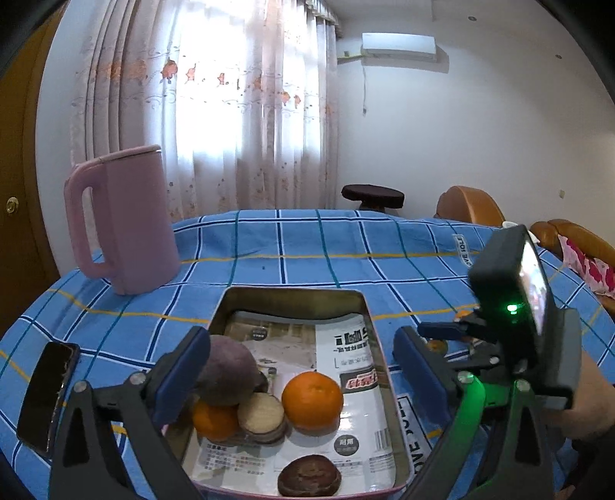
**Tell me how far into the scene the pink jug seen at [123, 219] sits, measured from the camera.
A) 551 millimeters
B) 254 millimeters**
B) 254 millimeters

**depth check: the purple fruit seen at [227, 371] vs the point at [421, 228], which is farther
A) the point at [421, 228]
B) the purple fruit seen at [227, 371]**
A) the point at [421, 228]

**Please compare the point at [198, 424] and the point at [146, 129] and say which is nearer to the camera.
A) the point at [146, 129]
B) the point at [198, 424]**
B) the point at [198, 424]

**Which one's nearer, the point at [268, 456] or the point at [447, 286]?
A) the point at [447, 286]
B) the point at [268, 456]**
B) the point at [268, 456]

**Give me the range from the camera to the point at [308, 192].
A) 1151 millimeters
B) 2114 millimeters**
B) 2114 millimeters

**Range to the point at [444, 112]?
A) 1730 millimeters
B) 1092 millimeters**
A) 1730 millimeters

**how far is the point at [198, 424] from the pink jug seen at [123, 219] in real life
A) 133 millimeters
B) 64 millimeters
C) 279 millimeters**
C) 279 millimeters

